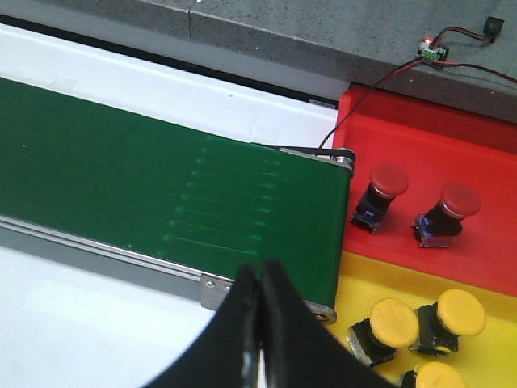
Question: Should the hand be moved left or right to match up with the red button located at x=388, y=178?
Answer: Right

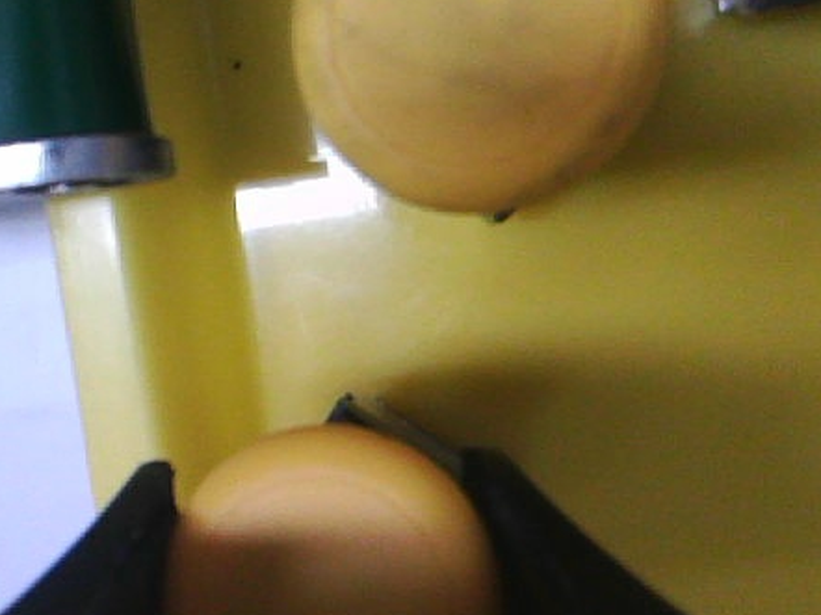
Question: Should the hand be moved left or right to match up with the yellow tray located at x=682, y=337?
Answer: Right

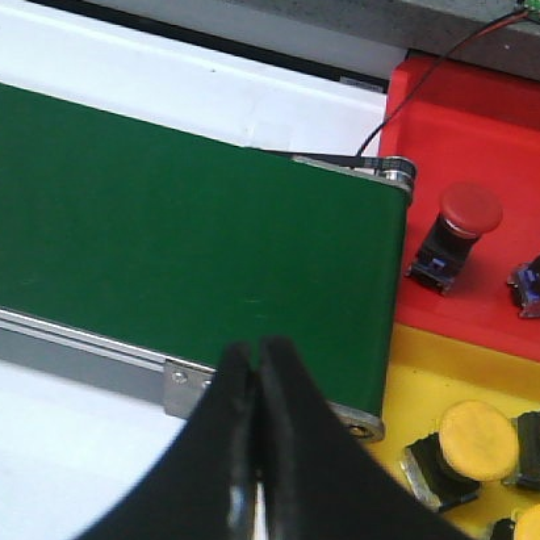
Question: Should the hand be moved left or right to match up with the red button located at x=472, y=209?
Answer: Right

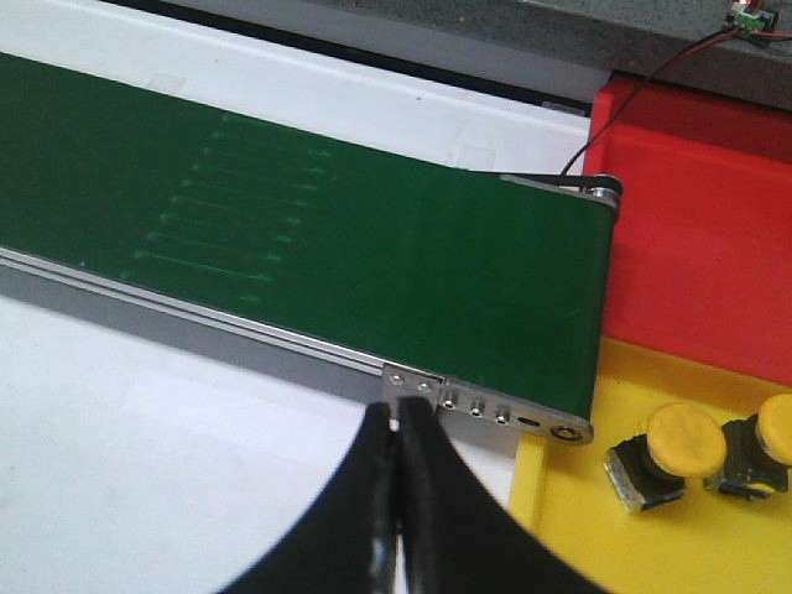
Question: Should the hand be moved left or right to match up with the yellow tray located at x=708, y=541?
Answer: Right

